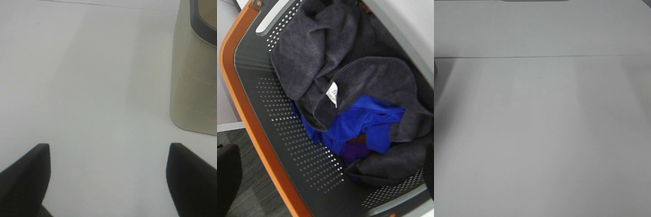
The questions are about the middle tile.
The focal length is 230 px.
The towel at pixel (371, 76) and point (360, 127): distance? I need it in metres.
I'd say 0.091 metres.
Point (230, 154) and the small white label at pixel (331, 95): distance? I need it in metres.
I'd say 0.269 metres.
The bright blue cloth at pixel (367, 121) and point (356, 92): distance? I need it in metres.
I'd say 0.054 metres.
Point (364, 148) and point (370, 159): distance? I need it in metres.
I'd say 0.036 metres.
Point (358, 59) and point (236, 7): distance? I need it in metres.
I'd say 0.490 metres.
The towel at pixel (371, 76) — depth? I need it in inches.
15.4 inches.
